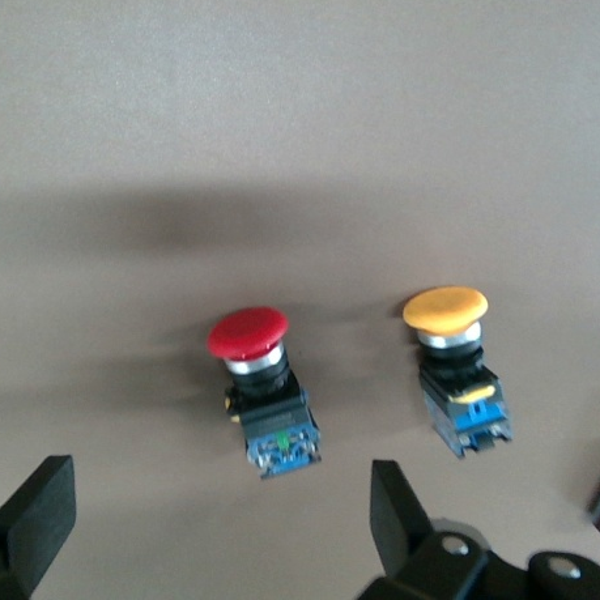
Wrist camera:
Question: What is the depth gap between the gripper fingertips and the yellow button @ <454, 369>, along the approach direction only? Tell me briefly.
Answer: Approx. 0.082 metres.

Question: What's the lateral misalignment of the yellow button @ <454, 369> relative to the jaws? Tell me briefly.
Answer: From here, 0.106 metres right.

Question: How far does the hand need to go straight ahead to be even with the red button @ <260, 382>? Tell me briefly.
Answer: 0.073 metres from the fingertips.

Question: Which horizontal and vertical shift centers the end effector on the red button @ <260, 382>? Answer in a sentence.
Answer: Shift 0.012 metres right and 0.008 metres up.

